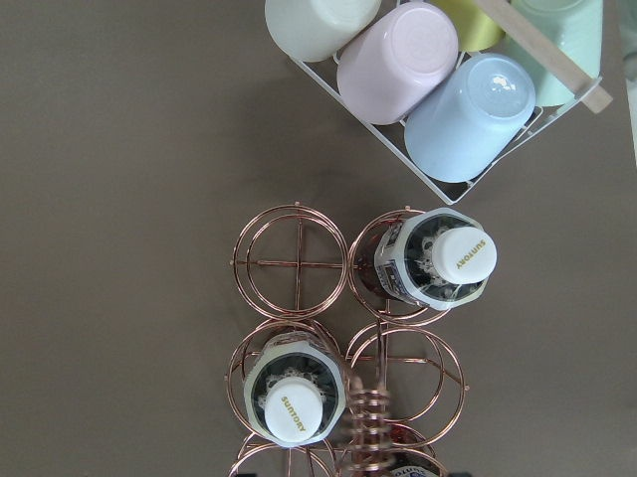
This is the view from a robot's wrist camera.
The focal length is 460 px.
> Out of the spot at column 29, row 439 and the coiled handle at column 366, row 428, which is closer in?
The coiled handle at column 366, row 428
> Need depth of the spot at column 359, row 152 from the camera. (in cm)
Roughly 46.8 centimetres
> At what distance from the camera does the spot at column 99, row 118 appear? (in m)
Roughly 0.473 metres
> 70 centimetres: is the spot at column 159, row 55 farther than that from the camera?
No
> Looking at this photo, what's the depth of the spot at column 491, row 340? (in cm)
Roughly 45.2 centimetres
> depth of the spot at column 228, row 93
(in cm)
Roughly 47.4 centimetres
